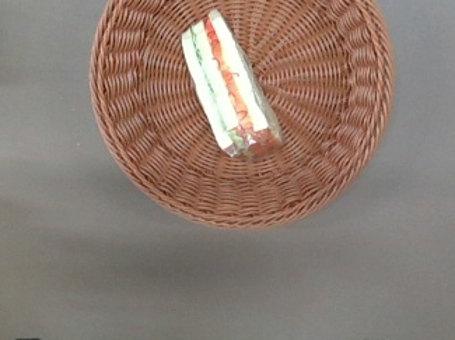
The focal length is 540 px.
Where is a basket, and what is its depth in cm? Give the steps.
Location: (301, 13)
Edge pixels: (90, 74), (392, 74)
Apparent size = 392 - 90 = 302 px
True size ≈ 29.5 cm
Depth = focal length × true size / apparent size = 540 × 29.5 / 302 = 52.7 cm
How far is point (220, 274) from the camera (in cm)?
63.4
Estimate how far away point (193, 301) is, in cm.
64.3
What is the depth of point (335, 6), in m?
0.535
